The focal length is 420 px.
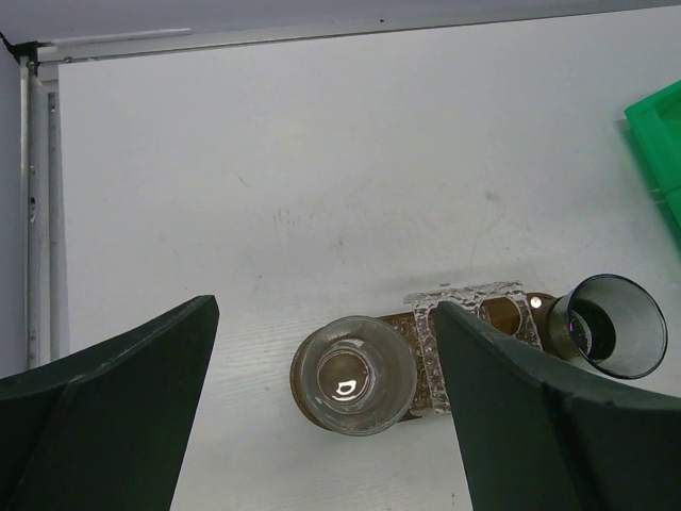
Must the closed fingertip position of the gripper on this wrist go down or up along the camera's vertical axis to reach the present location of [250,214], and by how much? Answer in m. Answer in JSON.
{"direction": "up", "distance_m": 0.068}

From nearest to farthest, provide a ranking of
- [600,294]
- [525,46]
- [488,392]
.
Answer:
[488,392], [600,294], [525,46]

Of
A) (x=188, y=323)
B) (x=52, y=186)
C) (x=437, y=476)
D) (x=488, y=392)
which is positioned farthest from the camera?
(x=52, y=186)

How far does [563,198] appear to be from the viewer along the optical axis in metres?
0.511

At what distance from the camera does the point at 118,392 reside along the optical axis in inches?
3.38

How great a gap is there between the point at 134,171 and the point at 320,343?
309mm

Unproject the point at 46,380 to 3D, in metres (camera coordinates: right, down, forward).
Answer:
(-0.053, 0.022, 0.075)

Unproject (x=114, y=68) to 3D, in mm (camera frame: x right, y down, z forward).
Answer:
(-272, -233, 503)

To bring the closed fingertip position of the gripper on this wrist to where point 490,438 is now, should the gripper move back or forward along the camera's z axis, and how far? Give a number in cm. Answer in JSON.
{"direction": "back", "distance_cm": 5.5}

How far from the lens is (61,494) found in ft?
0.237

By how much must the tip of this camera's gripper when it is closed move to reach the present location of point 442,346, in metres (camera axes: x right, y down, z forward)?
(0.040, 0.012, -0.007)

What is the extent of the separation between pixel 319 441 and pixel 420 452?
100 millimetres

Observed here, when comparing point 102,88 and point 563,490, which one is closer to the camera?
point 563,490

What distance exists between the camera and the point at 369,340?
1.102ft

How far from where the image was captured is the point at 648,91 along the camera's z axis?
57.5cm

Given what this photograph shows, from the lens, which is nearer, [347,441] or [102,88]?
[347,441]

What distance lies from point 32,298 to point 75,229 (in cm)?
8.3

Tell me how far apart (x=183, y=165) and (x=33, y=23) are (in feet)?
0.848

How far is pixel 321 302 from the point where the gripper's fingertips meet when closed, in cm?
29.6

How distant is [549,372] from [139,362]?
0.289ft

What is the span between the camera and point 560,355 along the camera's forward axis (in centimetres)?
34.7

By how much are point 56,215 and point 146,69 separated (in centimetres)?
20.6

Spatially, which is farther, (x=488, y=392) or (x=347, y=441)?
(x=347, y=441)

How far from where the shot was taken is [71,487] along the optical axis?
0.241 ft

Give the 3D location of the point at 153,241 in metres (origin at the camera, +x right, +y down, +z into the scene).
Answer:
(-0.198, -0.021, 0.447)

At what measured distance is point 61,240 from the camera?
443mm

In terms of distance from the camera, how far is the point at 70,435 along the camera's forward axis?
7.1cm
